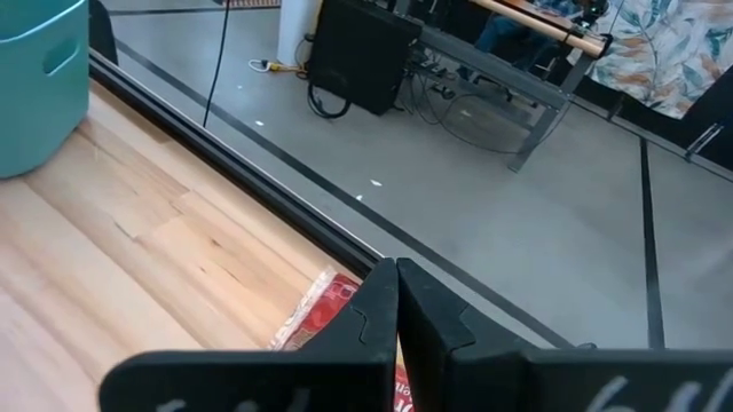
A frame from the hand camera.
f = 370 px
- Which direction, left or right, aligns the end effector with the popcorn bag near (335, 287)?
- Confirmed: left.
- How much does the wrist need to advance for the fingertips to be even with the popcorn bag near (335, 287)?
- Around 177 millimetres forward.
